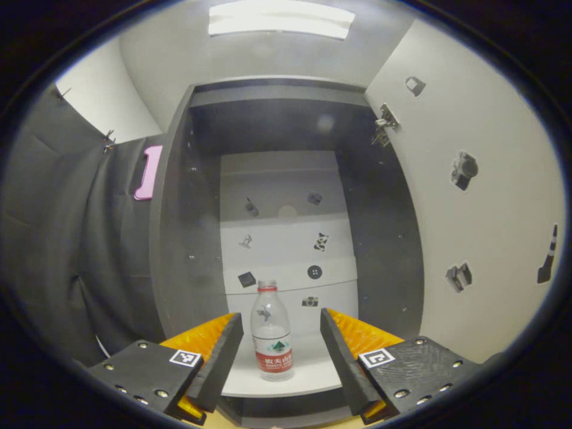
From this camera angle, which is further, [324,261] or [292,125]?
[324,261]

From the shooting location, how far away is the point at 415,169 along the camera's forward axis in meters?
0.239

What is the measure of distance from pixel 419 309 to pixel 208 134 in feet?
2.056

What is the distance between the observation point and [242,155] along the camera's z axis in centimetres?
57.4

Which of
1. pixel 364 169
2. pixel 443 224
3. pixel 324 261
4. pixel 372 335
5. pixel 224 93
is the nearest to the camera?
pixel 372 335

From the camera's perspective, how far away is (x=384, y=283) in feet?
1.166

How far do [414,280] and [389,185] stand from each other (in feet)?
0.681

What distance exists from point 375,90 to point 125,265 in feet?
3.409

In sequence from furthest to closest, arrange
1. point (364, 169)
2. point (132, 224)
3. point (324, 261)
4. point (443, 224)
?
point (132, 224) > point (324, 261) > point (364, 169) > point (443, 224)

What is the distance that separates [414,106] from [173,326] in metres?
0.485

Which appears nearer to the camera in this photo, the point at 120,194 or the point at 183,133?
the point at 183,133

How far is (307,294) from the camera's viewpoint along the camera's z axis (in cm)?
46.0

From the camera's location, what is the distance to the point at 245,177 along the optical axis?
55.0 centimetres

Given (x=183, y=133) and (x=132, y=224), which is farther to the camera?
(x=132, y=224)

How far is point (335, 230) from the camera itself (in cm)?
52.0

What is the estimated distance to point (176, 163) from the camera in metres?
0.249

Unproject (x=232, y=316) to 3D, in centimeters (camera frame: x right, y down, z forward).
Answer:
(-4.5, 9.9, 13.7)

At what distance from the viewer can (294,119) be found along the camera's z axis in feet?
1.322

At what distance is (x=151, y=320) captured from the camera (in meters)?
0.506

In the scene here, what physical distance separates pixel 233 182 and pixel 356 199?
35.2 cm

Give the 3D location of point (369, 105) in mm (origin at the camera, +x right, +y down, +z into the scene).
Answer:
(186, -271, 325)

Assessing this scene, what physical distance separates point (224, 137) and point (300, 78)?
26.7 centimetres

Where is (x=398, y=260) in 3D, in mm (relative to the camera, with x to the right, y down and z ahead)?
(215, 99, 309)
